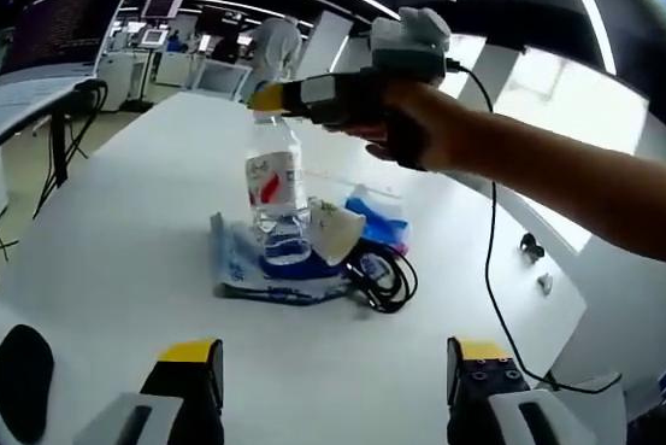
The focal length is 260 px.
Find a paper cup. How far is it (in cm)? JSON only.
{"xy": [335, 232], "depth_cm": 28.3}
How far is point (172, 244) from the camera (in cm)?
24.8
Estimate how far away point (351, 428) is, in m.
0.168
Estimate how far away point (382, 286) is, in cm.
32.9
